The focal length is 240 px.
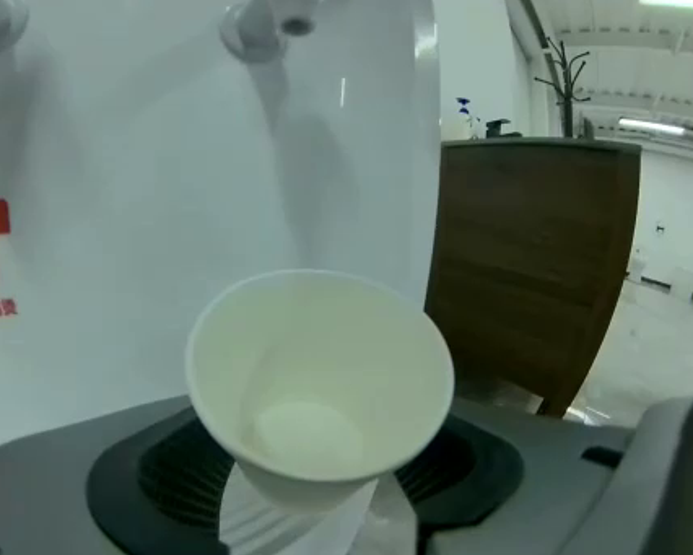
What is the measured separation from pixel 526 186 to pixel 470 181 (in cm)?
13.0

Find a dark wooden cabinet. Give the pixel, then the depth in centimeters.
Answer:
(531, 272), 50.0 centimeters

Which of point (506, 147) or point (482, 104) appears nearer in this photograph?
point (506, 147)

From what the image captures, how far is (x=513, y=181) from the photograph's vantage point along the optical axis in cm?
48.7

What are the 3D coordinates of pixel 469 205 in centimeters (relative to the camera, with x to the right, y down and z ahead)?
(30.6, -17.5, 57.5)

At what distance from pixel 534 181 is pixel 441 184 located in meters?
0.226

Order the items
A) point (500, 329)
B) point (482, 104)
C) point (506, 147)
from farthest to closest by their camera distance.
point (482, 104) > point (500, 329) > point (506, 147)

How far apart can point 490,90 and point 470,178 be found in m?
0.683

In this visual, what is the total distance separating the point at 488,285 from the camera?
22.81 inches

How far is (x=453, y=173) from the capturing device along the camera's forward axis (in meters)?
0.584

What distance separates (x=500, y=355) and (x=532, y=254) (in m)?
0.264

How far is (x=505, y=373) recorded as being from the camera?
0.572m

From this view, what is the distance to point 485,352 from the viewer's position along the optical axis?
0.606 metres

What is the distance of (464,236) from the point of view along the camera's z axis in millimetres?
601

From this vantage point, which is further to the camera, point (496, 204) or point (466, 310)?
point (466, 310)

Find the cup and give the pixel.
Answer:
[321, 376]

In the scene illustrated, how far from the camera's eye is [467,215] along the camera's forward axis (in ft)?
1.913

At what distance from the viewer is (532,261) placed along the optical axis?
0.493 meters

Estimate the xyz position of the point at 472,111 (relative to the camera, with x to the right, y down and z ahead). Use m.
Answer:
(0.453, -0.571, 0.730)
